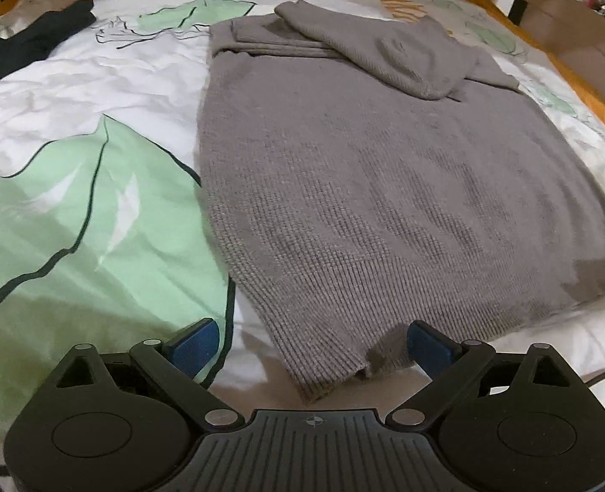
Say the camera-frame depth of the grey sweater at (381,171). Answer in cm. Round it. ~20 cm
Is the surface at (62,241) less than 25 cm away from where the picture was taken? Yep
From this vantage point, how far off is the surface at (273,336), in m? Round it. ~0.13 m
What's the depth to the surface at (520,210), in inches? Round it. ~8 in
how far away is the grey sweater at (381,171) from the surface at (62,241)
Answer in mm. ~204 mm
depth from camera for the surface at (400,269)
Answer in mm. ~159 mm
